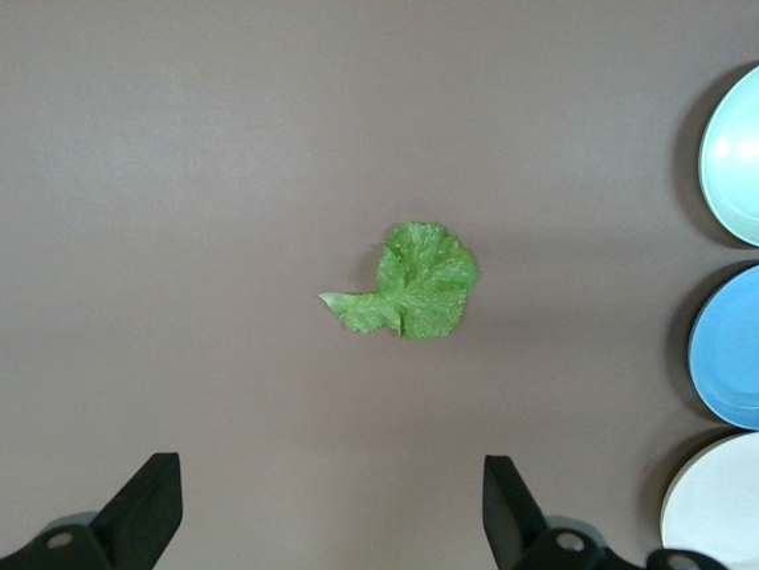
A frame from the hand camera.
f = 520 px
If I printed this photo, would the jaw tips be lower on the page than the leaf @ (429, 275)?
Yes.
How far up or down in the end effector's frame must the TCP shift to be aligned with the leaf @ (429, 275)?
Up: 45 millimeters.
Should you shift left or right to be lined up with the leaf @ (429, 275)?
Right.
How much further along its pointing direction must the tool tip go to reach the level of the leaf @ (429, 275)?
397 millimeters.
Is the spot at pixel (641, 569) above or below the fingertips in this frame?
Below.
